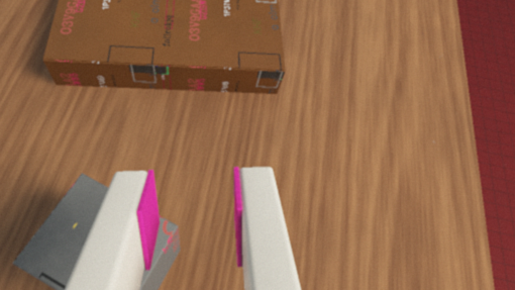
Please state the horizontal and vertical adjustment that aligns the gripper's axis with the book. Give it in centimetres. Answer in a sentence.
Answer: To line the gripper up with the book, it should move 3.6 cm left and 1.2 cm up.
lateral offset of the box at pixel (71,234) from the gripper fingers (centimetres)? Answer in a sentence.
Answer: The side offset from the fingertips to the box works out to 7.2 cm left.
In the wrist-mounted camera's frame, is an up or a down shift needed to point at the box? Answer in a sentence.
Answer: For pointing at the box, the required shift in the wrist image is down.
Estimate the distance between the fingertips and the spot at pixel (361,190). Give it in centimetres. Answer in a sentence.
Answer: The distance from the fingertips to the spot at pixel (361,190) is 22.0 cm.
How far ahead of the fingertips is the book, measured along the gripper's pointing direction (centimetres)? Answer in a sentence.
Answer: Depth-wise, along the approach, the book lies in front of the fingers by 23.2 cm.
Do you need to move left to be aligned with the spot at pixel (397,179)? Return a boolean.
Answer: false
